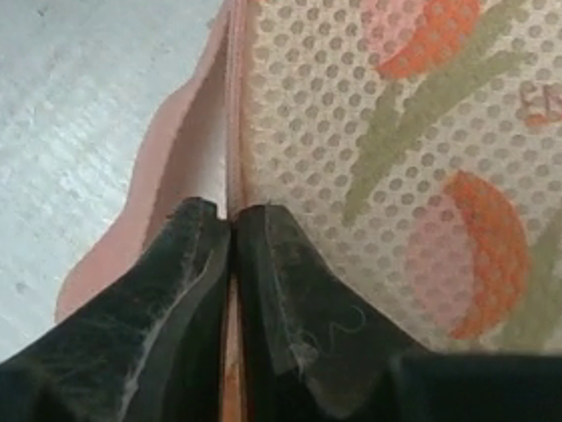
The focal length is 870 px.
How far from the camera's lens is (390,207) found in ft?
0.50

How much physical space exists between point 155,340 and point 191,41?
4.47 inches

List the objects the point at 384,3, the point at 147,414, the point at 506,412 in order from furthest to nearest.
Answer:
the point at 384,3
the point at 147,414
the point at 506,412

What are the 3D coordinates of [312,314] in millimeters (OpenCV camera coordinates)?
(3, 11, 95)

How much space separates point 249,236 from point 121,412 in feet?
0.22

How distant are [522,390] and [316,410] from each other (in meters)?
0.03

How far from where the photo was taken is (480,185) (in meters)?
0.15

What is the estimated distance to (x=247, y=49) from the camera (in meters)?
0.15

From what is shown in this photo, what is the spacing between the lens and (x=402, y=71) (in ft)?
0.49

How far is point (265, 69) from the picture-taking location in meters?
0.15

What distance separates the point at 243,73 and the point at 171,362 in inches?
2.90

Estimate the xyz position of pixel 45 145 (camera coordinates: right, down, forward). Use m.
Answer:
(-0.054, -0.015, 0.197)

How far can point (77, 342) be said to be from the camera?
8.6cm

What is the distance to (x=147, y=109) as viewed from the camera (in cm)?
19.3

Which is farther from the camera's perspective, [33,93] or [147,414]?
[33,93]

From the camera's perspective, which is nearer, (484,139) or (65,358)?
(65,358)

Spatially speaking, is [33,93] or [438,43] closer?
[438,43]

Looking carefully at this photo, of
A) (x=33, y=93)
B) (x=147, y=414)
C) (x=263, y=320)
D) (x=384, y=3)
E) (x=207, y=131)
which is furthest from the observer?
(x=33, y=93)

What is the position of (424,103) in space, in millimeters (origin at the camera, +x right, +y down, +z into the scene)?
(24, -19, 149)

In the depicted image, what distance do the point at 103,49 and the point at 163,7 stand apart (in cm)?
1.7

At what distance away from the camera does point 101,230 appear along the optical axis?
19.8 cm

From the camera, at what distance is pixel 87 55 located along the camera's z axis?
193 mm
